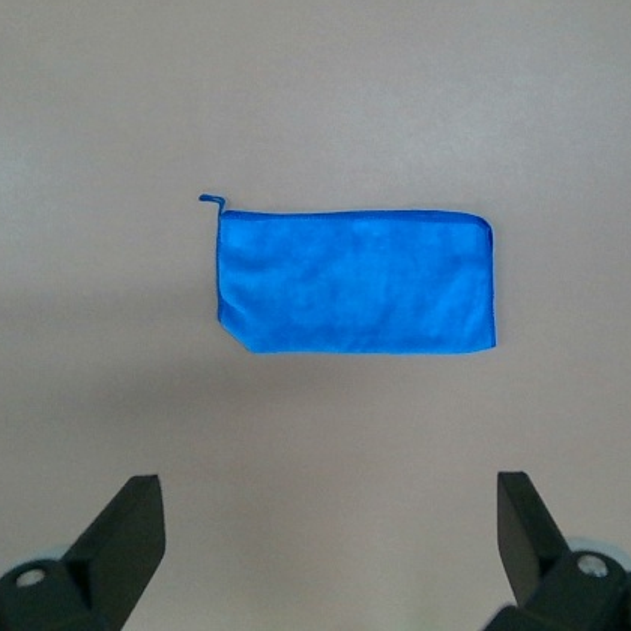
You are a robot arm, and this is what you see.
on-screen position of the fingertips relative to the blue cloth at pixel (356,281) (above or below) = Below.
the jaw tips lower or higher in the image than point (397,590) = Higher.
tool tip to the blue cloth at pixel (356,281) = 0.438 meters.
